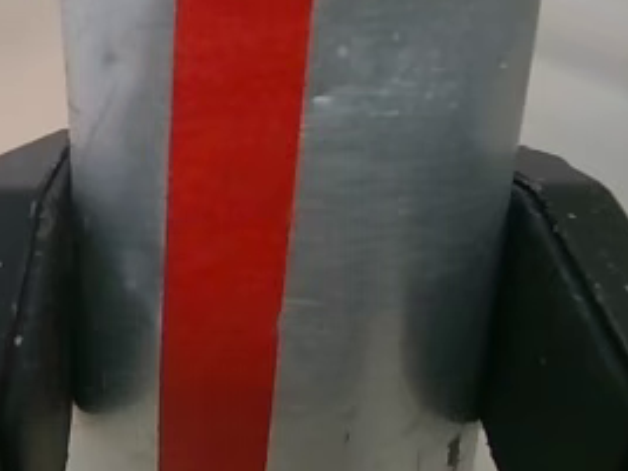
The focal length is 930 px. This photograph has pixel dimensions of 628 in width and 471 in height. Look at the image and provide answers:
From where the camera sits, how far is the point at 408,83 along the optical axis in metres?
0.07

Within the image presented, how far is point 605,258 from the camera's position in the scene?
7.6 centimetres

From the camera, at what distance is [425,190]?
71 mm

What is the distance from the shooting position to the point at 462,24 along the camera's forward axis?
66 millimetres

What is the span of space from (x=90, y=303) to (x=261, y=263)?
19 mm

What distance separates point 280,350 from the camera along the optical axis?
0.07m

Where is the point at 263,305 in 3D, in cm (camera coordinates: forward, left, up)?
(7.2, 0.4, -0.5)

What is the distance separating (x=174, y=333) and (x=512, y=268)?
0.097 ft

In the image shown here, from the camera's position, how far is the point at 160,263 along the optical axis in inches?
2.85

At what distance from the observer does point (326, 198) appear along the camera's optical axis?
0.07 meters

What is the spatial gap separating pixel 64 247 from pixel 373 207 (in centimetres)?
2.7

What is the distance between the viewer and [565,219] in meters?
0.08

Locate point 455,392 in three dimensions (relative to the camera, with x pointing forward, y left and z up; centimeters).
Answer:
(8.7, -1.2, -1.4)

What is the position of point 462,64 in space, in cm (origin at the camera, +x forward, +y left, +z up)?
(6.7, -1.1, 1.2)

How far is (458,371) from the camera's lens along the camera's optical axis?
8.5 cm
